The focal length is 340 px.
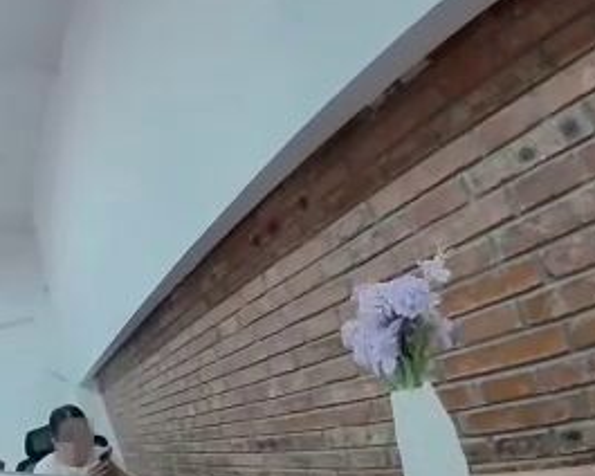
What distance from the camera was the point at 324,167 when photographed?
83.3cm

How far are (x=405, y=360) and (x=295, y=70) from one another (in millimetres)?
587

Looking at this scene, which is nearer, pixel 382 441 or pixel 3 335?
pixel 382 441

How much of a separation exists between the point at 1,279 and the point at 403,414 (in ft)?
10.996

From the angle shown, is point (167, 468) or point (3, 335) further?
point (3, 335)

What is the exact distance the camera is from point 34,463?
40.00 inches

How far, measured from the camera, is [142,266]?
1187 mm

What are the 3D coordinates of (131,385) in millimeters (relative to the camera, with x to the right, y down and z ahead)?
(-996, 859, 1740)

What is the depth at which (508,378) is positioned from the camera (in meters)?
0.563

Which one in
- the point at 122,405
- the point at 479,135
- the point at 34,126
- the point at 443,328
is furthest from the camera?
the point at 34,126

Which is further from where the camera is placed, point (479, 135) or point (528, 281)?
point (479, 135)

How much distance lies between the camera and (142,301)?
3.959ft

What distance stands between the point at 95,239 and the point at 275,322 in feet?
3.729

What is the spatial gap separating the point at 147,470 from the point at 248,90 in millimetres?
2275

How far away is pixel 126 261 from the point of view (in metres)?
1.279

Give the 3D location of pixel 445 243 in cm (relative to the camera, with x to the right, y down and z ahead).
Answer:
(28.1, 0.2, 65.9)

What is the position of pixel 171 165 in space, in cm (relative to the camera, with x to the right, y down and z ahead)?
(-36.7, -23.4, 100.9)

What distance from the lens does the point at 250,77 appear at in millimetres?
778

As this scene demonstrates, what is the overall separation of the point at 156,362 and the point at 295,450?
3.015ft

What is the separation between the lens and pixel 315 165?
0.849 metres

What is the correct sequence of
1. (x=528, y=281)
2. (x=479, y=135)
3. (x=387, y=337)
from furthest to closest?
(x=479, y=135) → (x=528, y=281) → (x=387, y=337)

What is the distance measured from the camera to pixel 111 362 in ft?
6.431

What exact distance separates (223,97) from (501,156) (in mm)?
607
